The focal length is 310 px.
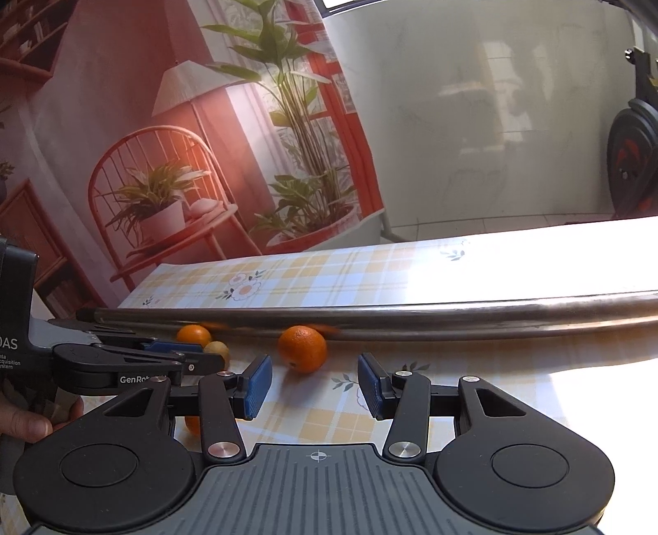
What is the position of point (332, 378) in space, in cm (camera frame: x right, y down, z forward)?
(1.2, 6.7, 22.1)

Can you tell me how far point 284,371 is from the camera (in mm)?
242

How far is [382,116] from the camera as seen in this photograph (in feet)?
3.385

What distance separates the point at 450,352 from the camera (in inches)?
7.82

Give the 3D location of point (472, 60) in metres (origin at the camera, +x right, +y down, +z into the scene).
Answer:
(0.570, -0.822, 0.772)

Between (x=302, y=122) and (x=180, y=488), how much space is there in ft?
3.201

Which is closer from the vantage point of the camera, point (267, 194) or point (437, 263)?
point (437, 263)

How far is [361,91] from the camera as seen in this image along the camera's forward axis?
99.0 centimetres

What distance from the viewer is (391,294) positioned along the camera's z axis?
0.273 m

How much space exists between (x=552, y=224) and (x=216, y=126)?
1289 mm

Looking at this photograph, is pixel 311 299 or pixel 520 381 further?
pixel 311 299

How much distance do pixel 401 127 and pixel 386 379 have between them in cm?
117.6

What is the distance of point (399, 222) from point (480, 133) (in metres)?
0.530

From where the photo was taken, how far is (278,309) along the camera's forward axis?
26.5 cm

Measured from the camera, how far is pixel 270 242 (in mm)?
988

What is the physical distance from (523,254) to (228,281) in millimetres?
359

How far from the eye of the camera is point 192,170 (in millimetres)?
788

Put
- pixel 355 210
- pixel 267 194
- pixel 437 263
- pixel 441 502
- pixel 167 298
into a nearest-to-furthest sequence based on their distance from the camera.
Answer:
pixel 441 502 < pixel 437 263 < pixel 167 298 < pixel 267 194 < pixel 355 210

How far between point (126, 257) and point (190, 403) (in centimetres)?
90.5

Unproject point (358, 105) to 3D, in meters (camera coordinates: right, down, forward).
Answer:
(0.165, -0.698, 1.024)

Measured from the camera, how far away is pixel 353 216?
105.2cm

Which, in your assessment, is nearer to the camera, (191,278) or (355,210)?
(191,278)

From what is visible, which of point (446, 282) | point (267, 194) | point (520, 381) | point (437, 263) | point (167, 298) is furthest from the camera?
point (267, 194)
